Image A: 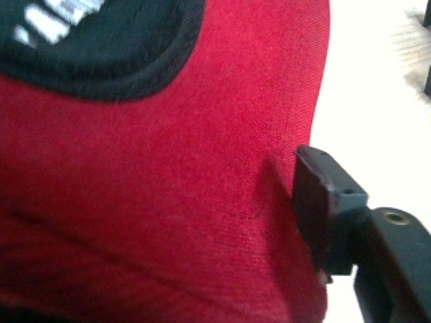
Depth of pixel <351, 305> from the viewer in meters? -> 0.098
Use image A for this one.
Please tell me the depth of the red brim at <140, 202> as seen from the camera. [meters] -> 0.079
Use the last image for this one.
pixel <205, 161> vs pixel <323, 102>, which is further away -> pixel <323, 102>
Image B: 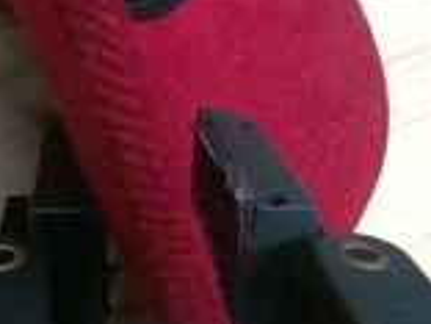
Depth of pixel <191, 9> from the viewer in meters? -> 0.167
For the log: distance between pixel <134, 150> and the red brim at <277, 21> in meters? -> 0.119
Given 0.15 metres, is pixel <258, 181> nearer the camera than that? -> Yep.
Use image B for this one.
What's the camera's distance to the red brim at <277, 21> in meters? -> 0.182
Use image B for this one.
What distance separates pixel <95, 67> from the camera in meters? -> 0.070
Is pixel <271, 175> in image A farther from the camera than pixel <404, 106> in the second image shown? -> Nope.
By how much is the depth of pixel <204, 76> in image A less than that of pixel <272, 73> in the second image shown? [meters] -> 0.062
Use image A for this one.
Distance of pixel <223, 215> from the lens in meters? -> 0.088
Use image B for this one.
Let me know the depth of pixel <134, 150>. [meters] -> 0.073
